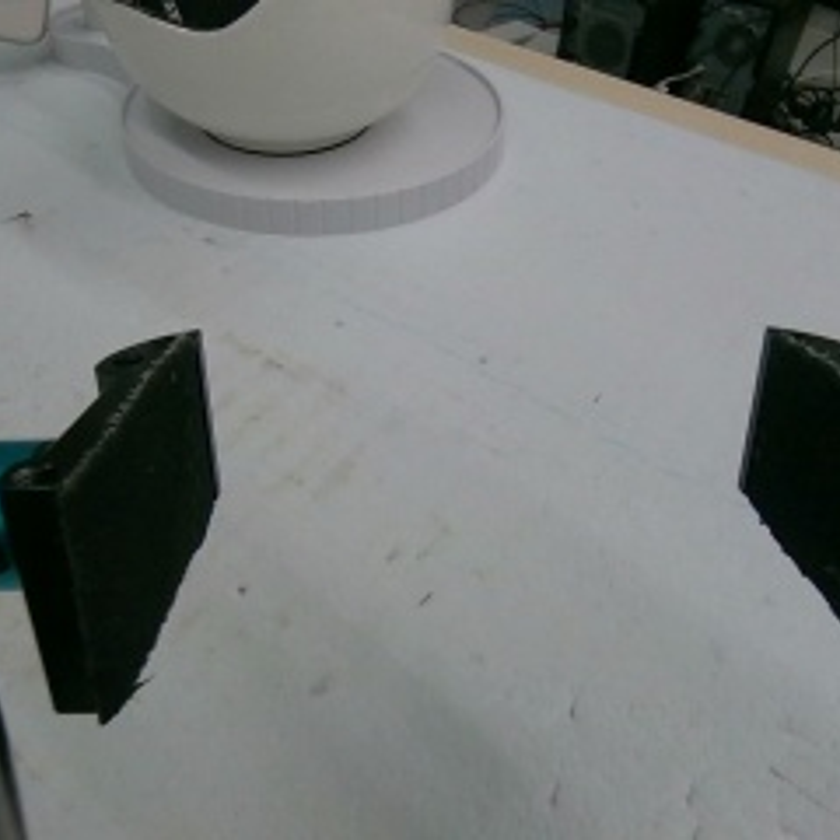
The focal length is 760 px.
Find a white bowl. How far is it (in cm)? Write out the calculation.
Location: (281, 78)
Edge pixels: (134, 77), (421, 77)
Span in pixels = 421 - 134 = 287 px
Physical span ~ 10.4 cm
Distance = focal length * physical span / span in pixels = 760 * 10.4 / 287 = 27.5 cm
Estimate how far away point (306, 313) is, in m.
0.26
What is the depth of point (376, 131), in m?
0.32
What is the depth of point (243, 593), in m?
0.18
